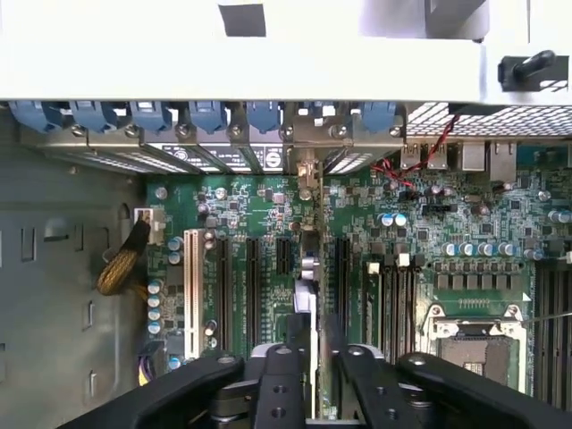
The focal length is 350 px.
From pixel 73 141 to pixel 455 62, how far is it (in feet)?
0.44

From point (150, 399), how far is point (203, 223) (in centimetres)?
16.9

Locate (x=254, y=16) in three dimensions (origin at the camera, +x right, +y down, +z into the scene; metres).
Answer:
(-0.021, -0.136, 0.234)

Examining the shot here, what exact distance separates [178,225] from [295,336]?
14.6 centimetres

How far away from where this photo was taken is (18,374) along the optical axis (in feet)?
0.45

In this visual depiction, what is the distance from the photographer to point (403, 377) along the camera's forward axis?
0.10 meters

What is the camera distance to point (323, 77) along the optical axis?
93 mm

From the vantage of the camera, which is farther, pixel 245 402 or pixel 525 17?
pixel 525 17

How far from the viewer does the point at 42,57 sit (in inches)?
3.59

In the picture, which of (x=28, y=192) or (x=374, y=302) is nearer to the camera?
(x=28, y=192)

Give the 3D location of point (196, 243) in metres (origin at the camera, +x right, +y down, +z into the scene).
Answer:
(-0.059, 0.017, 0.233)

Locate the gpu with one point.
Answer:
(311, 267)

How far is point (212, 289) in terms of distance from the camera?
0.802ft

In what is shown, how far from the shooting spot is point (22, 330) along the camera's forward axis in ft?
0.46

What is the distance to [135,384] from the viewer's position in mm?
236

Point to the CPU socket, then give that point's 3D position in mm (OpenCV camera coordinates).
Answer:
(469,331), at (130, 80, 246)

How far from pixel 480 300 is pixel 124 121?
0.815ft

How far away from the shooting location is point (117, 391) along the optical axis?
21.7 centimetres

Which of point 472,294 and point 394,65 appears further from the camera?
point 472,294
